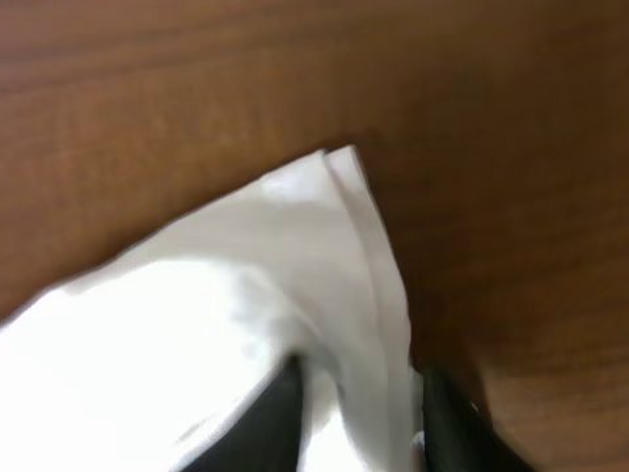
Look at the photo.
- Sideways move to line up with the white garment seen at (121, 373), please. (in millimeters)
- 72 mm left
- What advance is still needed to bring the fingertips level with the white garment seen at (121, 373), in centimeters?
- 2.5 cm
